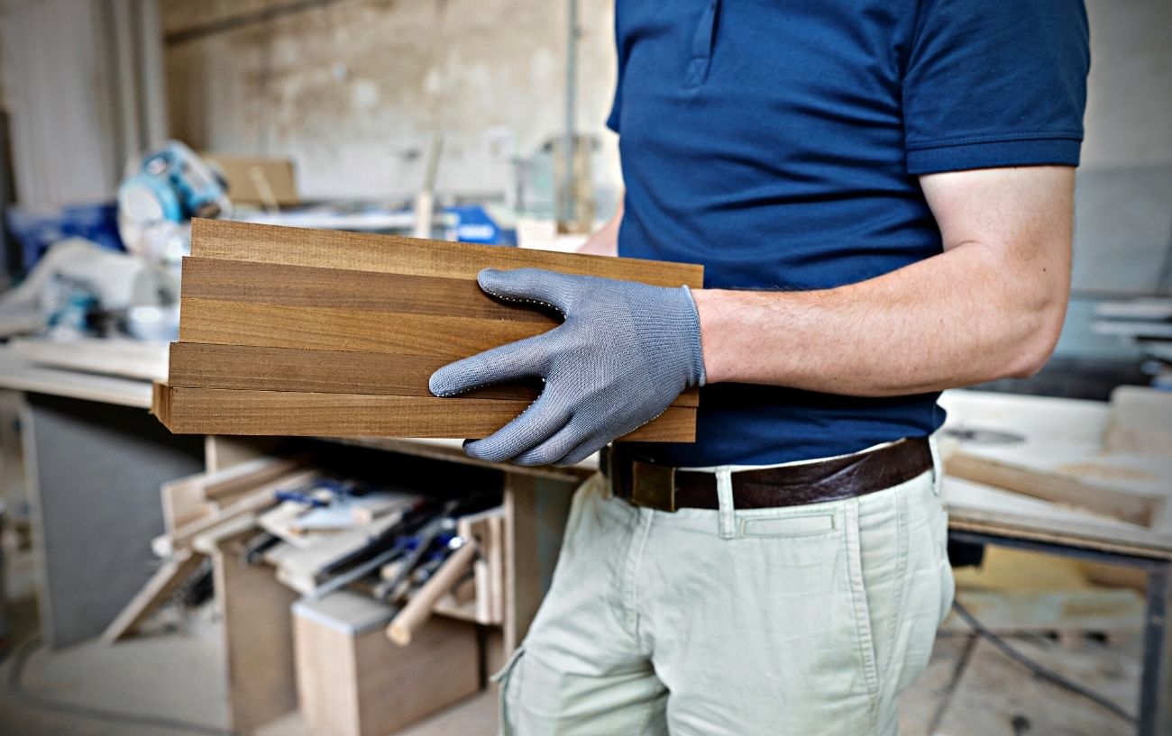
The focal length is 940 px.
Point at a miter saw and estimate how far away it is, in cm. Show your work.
Position in the image: (168, 202)
Opposite edges: (132, 252), (198, 156)
Apparent size = sqrt((198 - 132)^2 + (252 - 156)^2) = 116 px
Real size ≈ 24.8 cm
Distance from the camera = focal length * real size / apparent size = 940 * 24.8 / 116 = 201.0 cm
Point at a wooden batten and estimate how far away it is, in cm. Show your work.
Position in the image: (362, 415)
Opposite edges: (156, 410), (691, 424)
Apparent size = sqrt((691 - 156)^2 + (424 - 410)^2) = 535 px
Real size ≈ 35.7 cm
Distance from the camera = focal length * real size / apparent size = 940 * 35.7 / 535 = 62.7 cm
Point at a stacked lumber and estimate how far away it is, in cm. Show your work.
Position in the image: (359, 331)
Opposite edges: (171, 346), (701, 285)
Apparent size = sqrt((701 - 171)^2 + (346 - 285)^2) = 533 px
Real size ≈ 35.4 cm
Distance from the camera = focal length * real size / apparent size = 940 * 35.4 / 533 = 62.4 cm
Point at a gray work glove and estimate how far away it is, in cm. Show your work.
Position in the image: (584, 365)
Opposite edges: (436, 395), (699, 318)
Apparent size = sqrt((699 - 436)^2 + (395 - 318)^2) = 274 px
Real size ≈ 18.2 cm
Distance from the camera = focal length * real size / apparent size = 940 * 18.2 / 274 = 62.4 cm
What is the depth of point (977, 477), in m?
1.254
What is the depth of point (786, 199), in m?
0.729
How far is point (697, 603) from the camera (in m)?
0.747
